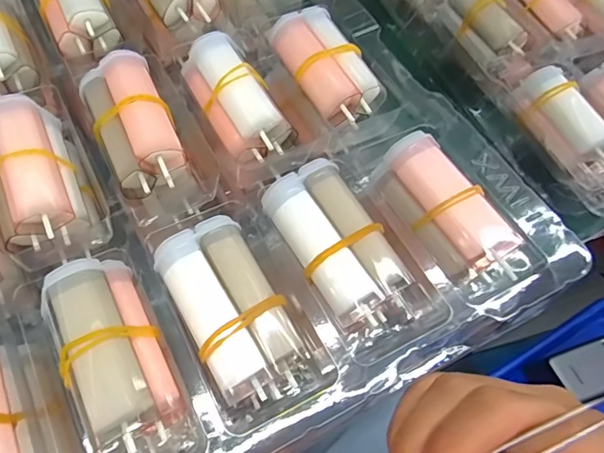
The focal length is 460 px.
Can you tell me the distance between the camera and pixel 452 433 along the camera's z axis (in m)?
0.170

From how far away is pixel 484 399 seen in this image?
0.171m

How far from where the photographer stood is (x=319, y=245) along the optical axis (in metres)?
0.190

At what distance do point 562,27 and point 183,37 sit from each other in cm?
26.2

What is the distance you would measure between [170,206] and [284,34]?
0.362 feet

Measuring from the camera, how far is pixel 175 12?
9.76 inches

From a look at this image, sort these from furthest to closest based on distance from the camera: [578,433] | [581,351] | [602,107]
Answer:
[581,351]
[602,107]
[578,433]

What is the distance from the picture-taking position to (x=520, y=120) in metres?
0.327

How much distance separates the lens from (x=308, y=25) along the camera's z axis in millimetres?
249

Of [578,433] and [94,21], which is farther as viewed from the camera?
[94,21]

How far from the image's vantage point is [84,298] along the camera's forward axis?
16.1cm

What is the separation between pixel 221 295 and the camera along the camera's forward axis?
17.1cm

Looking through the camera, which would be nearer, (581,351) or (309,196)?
(309,196)

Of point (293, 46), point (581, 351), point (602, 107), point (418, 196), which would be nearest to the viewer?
point (418, 196)

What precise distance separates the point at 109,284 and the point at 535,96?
0.283 meters

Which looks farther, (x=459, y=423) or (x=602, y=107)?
(x=602, y=107)

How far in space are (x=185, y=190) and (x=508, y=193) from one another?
0.500 ft

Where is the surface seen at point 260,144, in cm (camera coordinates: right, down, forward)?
(-2.1, -4.0, 22.1)

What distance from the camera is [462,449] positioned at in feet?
0.547

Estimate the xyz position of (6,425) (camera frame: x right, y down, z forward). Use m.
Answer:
(-0.104, 0.070, 0.150)

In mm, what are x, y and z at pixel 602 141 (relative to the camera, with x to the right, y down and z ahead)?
(171, -50, 297)

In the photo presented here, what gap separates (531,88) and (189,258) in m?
0.257

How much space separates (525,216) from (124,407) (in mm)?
183
